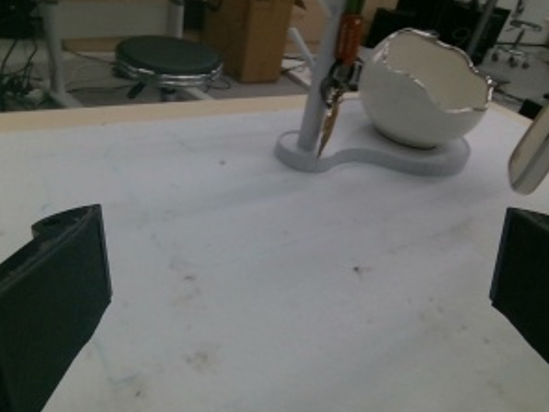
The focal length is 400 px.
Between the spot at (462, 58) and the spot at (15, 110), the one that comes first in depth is the spot at (462, 58).
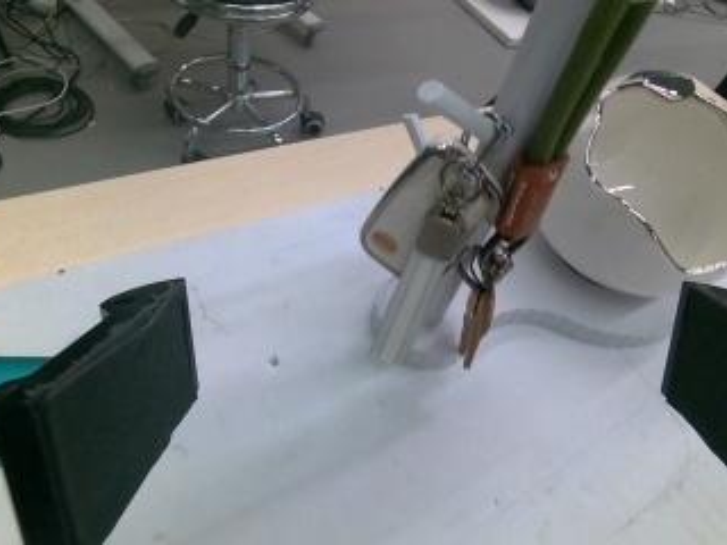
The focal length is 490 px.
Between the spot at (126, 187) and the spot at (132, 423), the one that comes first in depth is the spot at (132, 423).
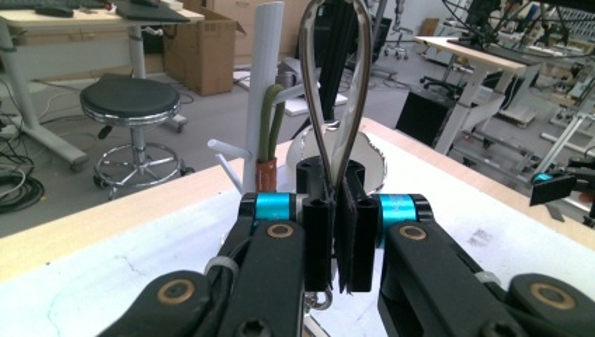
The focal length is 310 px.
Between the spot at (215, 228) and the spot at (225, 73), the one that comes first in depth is the spot at (215, 228).
